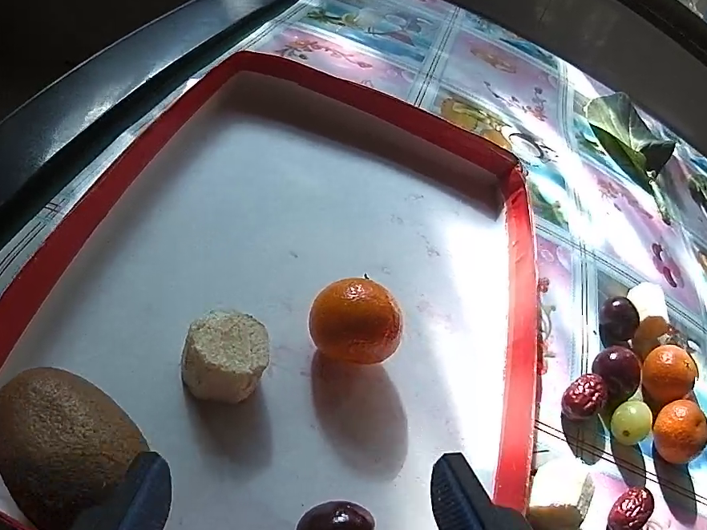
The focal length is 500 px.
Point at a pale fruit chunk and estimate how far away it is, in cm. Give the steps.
Location: (228, 348)
Edge pixels: (219, 402), (231, 311)
Size in the image = √((231 - 219)² + (402 - 311)²) = 92 px
True size ≈ 3.4 cm
Depth = focal length × true size / size in the image = 500 × 3.4 / 92 = 18.5 cm
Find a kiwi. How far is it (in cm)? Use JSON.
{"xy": [63, 442], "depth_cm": 12.7}
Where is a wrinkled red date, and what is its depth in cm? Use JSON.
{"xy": [633, 507], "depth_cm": 18.3}
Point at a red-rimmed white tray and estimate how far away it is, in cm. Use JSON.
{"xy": [281, 178], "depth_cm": 26.2}
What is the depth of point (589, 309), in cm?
26.9
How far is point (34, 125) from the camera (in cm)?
24.6
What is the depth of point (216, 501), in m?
0.166
